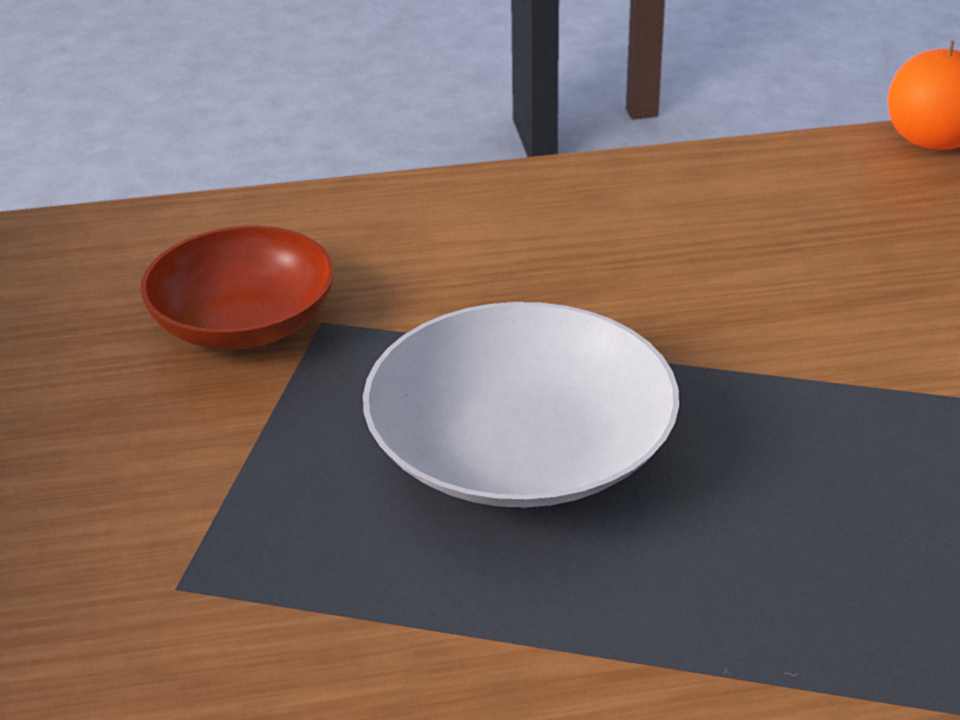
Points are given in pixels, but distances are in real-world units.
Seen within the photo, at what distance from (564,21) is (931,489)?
279.8 centimetres

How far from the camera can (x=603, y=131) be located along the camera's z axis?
2.931 meters

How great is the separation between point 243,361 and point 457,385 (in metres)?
0.129

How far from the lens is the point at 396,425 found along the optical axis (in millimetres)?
740

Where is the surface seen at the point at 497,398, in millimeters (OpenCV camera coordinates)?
(10, 21, 776)

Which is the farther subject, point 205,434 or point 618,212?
point 618,212

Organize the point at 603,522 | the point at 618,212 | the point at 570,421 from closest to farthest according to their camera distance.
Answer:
1. the point at 603,522
2. the point at 570,421
3. the point at 618,212

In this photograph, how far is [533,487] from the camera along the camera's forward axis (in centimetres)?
71.8

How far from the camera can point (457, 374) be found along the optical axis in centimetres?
78.3

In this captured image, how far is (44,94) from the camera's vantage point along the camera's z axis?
313.3cm

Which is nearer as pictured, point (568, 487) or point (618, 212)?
point (568, 487)

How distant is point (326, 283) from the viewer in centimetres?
82.2

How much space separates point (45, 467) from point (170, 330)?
0.106 m

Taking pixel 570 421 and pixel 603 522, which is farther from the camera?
pixel 570 421

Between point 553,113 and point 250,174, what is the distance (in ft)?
2.016

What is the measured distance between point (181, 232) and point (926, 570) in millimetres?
516

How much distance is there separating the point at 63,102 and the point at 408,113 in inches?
30.05

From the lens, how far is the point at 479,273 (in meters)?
0.883

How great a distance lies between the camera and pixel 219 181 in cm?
280.5

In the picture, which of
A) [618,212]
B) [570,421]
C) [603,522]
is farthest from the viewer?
[618,212]

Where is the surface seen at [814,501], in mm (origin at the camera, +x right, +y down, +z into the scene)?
(167, 71, 710)

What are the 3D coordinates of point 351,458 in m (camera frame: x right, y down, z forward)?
(-0.068, 0.052, 0.745)

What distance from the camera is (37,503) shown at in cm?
72.4
